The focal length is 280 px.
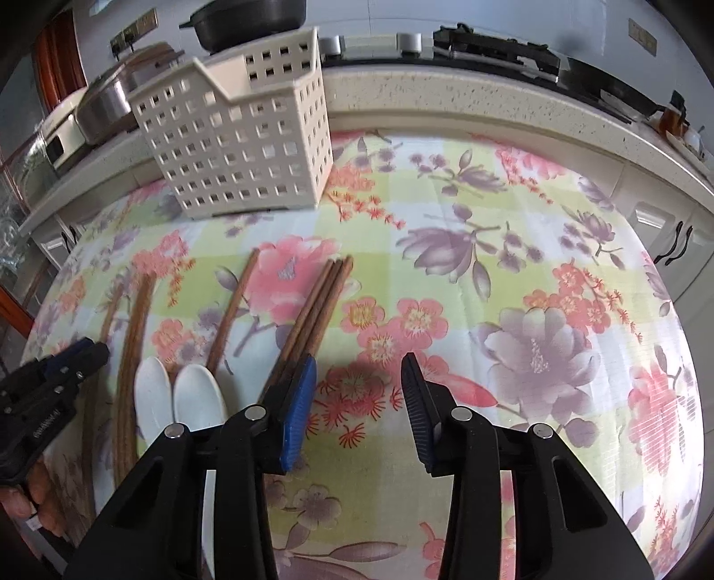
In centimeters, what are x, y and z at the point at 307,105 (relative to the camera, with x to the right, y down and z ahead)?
(-3.6, -13.3, 15.8)

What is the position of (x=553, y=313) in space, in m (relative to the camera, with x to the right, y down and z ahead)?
(0.125, 0.012, 0.144)

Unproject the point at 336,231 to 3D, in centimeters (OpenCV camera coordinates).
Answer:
(-1.6, -4.7, 20.0)

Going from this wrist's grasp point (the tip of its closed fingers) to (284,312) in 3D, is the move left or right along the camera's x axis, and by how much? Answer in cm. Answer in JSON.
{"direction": "left", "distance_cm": 4.6}

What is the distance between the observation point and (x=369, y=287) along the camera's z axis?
16.8cm

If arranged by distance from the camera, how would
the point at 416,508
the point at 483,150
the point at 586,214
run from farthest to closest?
1. the point at 483,150
2. the point at 586,214
3. the point at 416,508

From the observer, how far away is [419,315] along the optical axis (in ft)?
0.504

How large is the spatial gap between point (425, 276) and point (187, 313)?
0.165 metres

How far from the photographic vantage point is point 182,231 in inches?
9.01

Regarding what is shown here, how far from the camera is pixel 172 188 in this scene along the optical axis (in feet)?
0.651

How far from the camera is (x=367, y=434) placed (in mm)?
118

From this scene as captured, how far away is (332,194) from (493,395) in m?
0.200

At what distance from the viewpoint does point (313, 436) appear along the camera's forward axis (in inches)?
4.67

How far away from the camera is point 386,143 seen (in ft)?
0.850

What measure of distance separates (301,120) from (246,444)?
0.593 ft

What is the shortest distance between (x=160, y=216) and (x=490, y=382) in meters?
0.361

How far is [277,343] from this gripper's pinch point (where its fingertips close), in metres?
0.052

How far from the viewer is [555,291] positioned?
0.153 metres

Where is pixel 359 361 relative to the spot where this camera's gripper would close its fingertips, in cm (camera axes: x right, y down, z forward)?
(-0.1, -0.2, 1.1)

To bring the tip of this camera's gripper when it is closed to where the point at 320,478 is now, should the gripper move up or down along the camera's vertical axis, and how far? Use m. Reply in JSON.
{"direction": "down", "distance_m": 0.048}

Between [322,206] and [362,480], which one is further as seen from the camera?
[322,206]

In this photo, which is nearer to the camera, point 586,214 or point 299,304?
point 299,304

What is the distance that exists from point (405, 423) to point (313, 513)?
0.205ft

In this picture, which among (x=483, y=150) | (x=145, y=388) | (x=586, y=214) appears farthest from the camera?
(x=483, y=150)

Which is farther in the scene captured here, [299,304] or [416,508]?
[299,304]

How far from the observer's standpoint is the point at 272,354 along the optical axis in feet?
0.479

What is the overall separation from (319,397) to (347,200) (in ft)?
0.526
